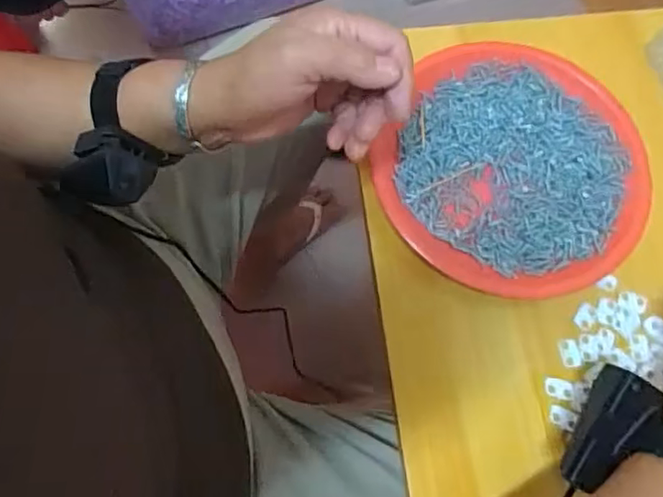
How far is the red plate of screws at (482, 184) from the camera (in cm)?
42.5
